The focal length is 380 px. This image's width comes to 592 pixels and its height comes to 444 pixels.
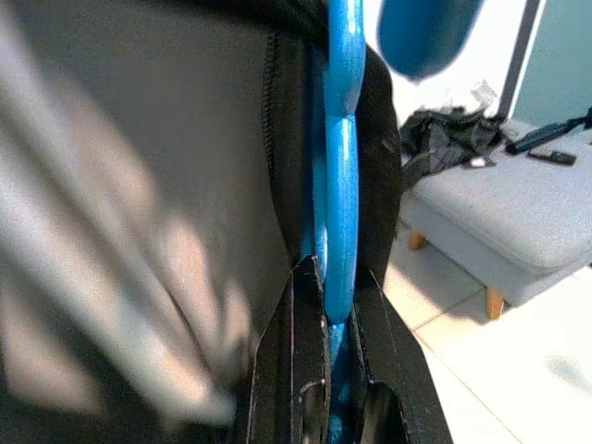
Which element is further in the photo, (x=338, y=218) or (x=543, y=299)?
(x=543, y=299)

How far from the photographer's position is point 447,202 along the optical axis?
3.051 feet

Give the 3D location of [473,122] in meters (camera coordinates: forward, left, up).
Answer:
(1.015, -0.484, 0.255)

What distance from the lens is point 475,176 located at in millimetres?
964

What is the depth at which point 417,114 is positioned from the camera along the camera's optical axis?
1.051m

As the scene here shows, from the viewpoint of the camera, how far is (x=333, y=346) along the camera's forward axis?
77mm

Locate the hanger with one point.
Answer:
(339, 186)

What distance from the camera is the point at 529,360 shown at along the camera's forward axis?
91.3 cm

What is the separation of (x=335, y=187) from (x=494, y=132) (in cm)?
110.7

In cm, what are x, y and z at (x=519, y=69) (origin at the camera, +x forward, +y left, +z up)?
(118.7, -71.4, 46.5)

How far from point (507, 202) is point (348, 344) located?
92.9 centimetres

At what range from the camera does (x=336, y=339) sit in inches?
3.03

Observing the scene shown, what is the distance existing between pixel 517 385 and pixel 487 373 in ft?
0.214

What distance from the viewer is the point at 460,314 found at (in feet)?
3.397

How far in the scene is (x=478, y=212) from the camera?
2.839 feet

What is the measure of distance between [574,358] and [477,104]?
2.294ft

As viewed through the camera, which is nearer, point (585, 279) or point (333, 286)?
point (333, 286)

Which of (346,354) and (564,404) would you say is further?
(564,404)
